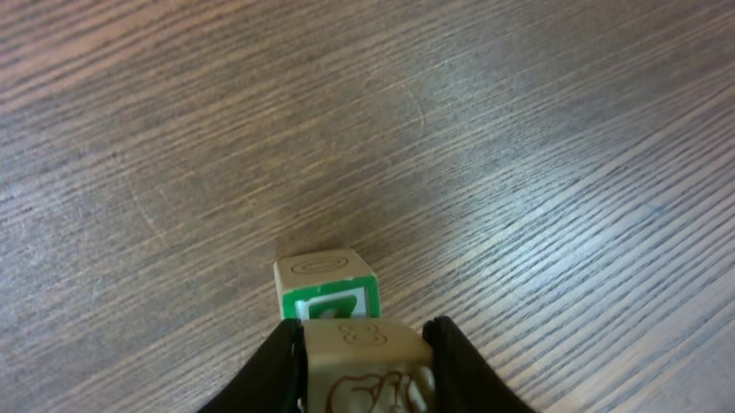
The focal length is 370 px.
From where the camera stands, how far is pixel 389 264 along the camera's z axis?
0.499ft

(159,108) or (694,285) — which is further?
(694,285)

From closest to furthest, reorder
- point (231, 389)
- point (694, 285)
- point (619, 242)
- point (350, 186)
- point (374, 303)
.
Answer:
1. point (231, 389)
2. point (374, 303)
3. point (350, 186)
4. point (619, 242)
5. point (694, 285)

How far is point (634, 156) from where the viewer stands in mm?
183

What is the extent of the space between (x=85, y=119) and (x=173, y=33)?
3.8cm

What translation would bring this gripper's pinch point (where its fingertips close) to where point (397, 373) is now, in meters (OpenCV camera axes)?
(0.007, 0.001, -0.017)

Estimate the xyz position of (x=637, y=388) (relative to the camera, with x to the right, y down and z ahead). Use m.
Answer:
(0.159, 0.107, 0.217)

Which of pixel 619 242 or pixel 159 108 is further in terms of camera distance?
pixel 619 242

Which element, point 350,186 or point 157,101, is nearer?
point 157,101

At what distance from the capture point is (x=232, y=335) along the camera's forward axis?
13.7cm

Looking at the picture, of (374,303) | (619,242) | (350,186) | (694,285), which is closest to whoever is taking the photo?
(374,303)

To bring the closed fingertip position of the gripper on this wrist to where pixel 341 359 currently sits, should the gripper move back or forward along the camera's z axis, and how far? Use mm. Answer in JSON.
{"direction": "back", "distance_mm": 17}

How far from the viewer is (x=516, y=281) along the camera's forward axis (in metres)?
0.17

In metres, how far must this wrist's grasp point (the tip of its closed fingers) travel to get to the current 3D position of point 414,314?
0.07

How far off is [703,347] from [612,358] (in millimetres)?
77

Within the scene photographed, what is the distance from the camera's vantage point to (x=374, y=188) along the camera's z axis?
0.14 meters

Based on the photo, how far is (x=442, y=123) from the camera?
0.486 feet

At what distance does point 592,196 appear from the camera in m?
0.18

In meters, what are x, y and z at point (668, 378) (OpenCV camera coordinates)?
(0.183, 0.104, 0.225)

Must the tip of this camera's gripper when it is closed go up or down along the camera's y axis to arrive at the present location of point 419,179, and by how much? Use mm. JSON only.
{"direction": "up", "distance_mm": 45}

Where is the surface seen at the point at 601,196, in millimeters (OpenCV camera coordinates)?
(114, -5, 181)

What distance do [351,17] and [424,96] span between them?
3.9 centimetres

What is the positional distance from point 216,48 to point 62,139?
54mm

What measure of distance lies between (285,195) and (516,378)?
14.7 cm

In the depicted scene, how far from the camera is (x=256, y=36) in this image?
122mm

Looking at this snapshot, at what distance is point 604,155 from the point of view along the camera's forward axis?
0.18 m

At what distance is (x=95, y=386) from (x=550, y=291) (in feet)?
0.63
